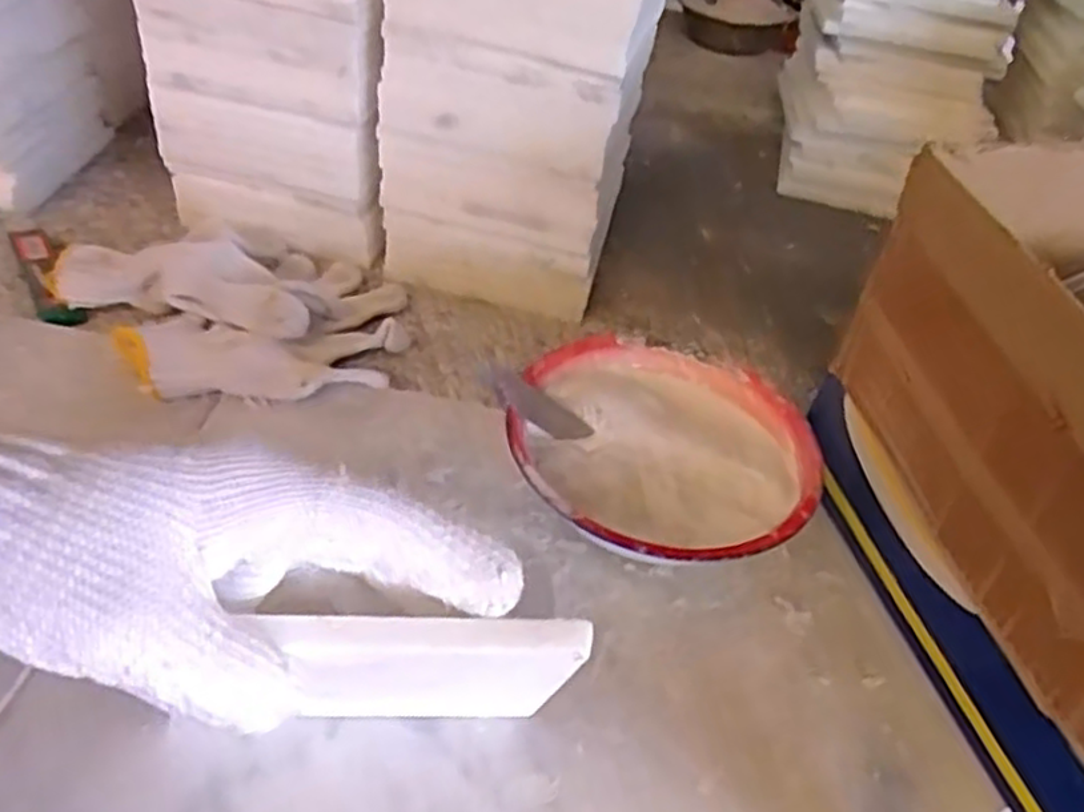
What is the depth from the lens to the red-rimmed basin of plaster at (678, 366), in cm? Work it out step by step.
Opposite edges: (504, 409), (822, 493)
Actual size across the view: about 18.3 cm
Apparent size = sqrt((822 - 504)^2 + (493 - 409)^2) = 329 px
Focal length: about 870 px
Distance = focal length * actual size / apparent size = 870 * 18.3 / 329 = 48.4 cm
